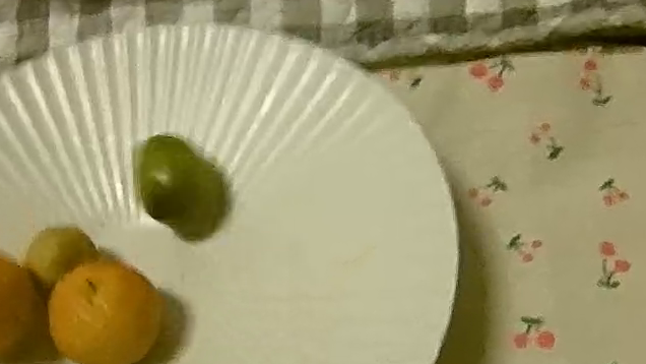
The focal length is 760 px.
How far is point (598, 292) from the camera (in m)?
0.242
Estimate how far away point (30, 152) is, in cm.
29.0
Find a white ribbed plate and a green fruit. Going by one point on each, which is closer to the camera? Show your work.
White ribbed plate: pixel (343, 269), depth ≈ 23.7 cm
Green fruit: pixel (178, 178), depth ≈ 26.8 cm
Depths: 23.7 < 26.8
Closer: white ribbed plate
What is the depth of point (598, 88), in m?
0.280
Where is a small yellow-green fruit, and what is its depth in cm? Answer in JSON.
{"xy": [59, 252], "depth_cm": 25.5}
